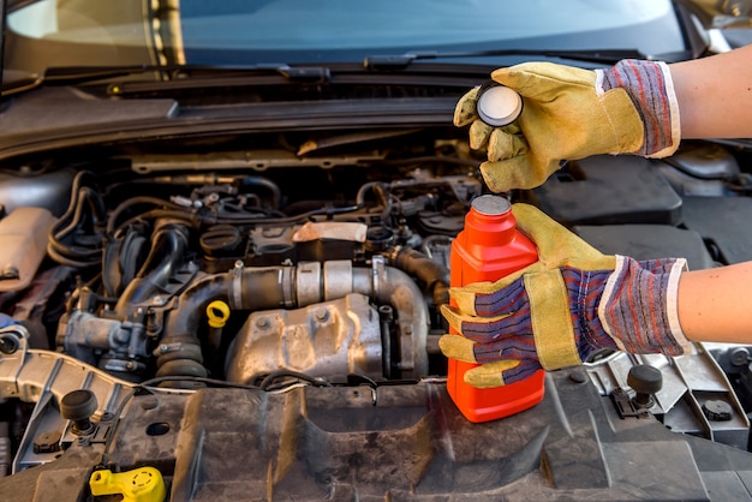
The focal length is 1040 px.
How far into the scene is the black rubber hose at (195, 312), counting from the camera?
131.9 cm
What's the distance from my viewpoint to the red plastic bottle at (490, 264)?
104.8 cm
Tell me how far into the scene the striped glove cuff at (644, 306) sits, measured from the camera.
102.1 cm
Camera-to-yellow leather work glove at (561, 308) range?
105.1 cm
